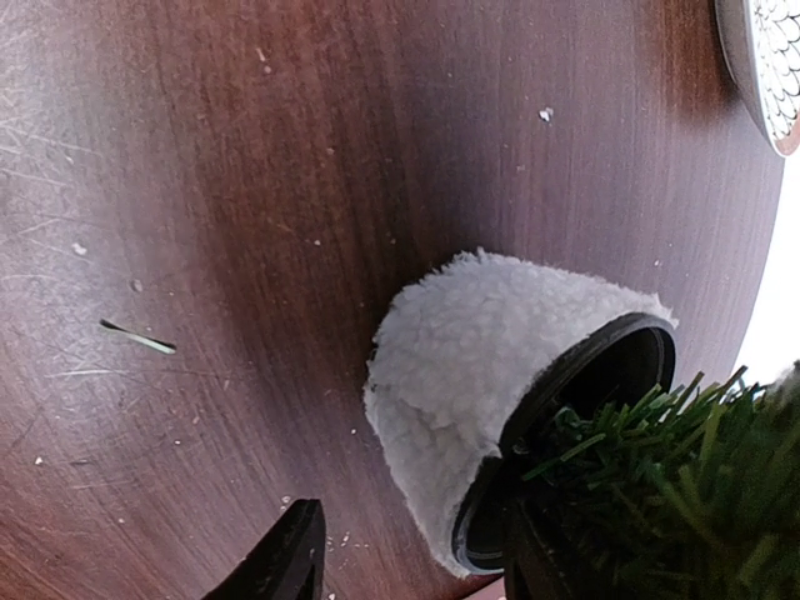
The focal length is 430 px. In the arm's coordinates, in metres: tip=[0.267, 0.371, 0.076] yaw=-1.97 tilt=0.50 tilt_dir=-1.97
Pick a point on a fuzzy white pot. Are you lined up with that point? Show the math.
Fuzzy white pot: at (481, 363)
Spot straight below the gripper: (324, 391)
Offset right in the picture: about 0.025 m
Offset up in the picture: about 0.032 m
Picture right, in the arm's axes = (cos(yaw), sin(yaw)) = (cos(-1.97), sin(-1.97)) = (-0.389, -0.921)
Picture up, in the arm's axes = (-sin(yaw), cos(yaw)) = (0.921, -0.389)
Move = offset right * picture right + offset up * picture up = 0.025 * (-0.389, -0.921) + 0.032 * (0.921, -0.389) = (0.020, -0.035) m
New position = tip + move = (0.267, 0.371) + (0.020, -0.035) = (0.287, 0.336) m
Length of the move = sqrt(0.020^2 + (-0.035)^2) = 0.040 m
Lined up (within 0.02 m)? 0.040 >= 0.02, so no
